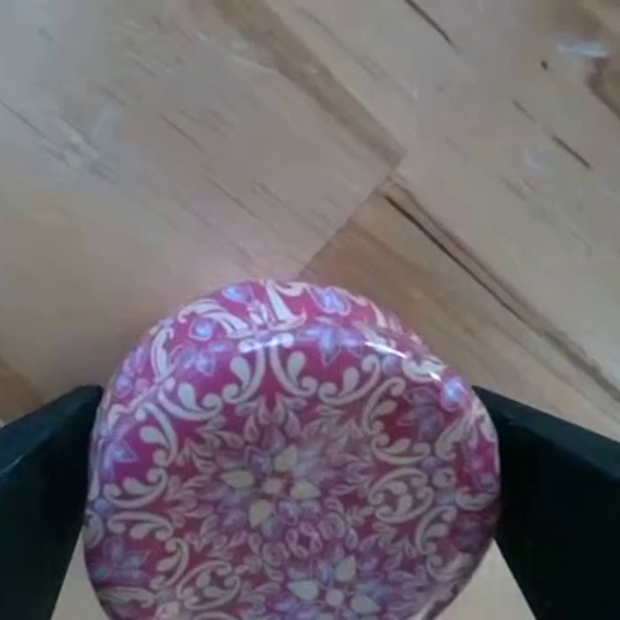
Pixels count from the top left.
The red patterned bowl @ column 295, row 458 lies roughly 3.4 cm from the fingertips.
